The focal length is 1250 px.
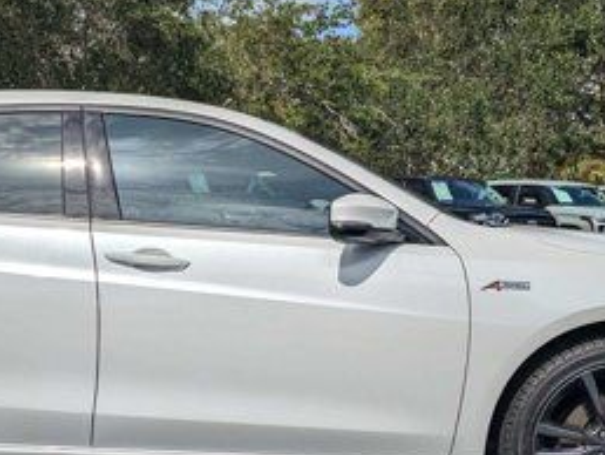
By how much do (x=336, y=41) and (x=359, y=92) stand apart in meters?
1.39

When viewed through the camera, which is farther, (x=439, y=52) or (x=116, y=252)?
(x=439, y=52)

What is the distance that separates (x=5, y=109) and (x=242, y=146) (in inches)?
36.5

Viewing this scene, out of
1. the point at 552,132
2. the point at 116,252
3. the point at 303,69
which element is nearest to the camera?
the point at 116,252

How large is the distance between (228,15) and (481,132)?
288 inches

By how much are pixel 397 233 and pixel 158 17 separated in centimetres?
1868

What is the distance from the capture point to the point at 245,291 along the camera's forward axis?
445cm

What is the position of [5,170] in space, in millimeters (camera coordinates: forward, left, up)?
(4662, 1115, 219)

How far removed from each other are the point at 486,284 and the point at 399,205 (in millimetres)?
433

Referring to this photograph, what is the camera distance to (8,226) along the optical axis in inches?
179

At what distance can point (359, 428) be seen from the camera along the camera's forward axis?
448cm

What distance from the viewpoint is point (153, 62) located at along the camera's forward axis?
2335cm

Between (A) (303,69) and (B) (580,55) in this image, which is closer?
(A) (303,69)

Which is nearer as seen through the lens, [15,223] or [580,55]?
[15,223]

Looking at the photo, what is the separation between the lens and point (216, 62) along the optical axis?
82.0ft

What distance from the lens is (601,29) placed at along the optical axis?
34.8m

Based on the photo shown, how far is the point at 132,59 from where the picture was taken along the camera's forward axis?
2300cm

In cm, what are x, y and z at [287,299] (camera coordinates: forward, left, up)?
(446, 6, -25)

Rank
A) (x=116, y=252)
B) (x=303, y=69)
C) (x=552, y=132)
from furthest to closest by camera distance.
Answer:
(x=552, y=132)
(x=303, y=69)
(x=116, y=252)

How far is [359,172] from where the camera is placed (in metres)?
4.75

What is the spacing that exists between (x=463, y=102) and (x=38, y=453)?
87.3ft

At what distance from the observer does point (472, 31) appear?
3512cm

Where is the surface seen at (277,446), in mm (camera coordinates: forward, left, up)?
(4474, 87, -790)
